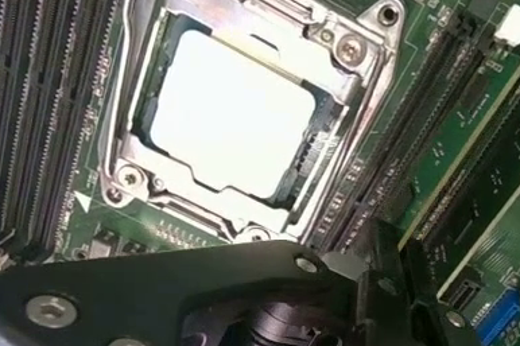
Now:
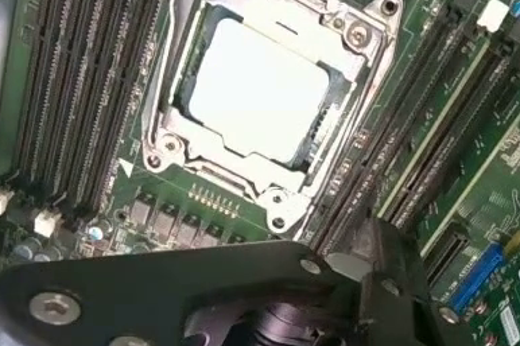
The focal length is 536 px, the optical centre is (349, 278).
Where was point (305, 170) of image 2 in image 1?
[289, 206]
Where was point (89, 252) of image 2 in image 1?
hidden
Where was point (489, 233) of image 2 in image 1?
[505, 278]
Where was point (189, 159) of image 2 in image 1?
[154, 193]
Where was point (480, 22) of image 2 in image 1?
[498, 34]
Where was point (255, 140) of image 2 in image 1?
[230, 173]
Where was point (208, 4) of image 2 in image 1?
[169, 13]
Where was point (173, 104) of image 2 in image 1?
[132, 130]
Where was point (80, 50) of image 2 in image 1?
[20, 67]
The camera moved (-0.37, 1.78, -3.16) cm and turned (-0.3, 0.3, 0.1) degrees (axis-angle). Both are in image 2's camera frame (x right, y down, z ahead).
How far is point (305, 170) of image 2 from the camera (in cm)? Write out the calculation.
In image 1: (289, 206)
Lens distortion: small
Corrected for the turn = (289, 206) rotated by (0.3, -0.3, -0.1) degrees = (286, 203)
Shift in y = 203 - 170 = 33 px
Pixels from centre = 203 - 278 = -75 px
Depth = (focal length × move down - pixels from centre × move ahead) / shift = (536 × 1.78 - (-75) × (-3.16)) / 33 = (954.08 - 237) / 33 = 717.08 / 33 = 21.7 cm
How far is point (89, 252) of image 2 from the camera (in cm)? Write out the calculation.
In image 1: hidden, so can't triangulate
Estimated depth ≈ 24.3 cm
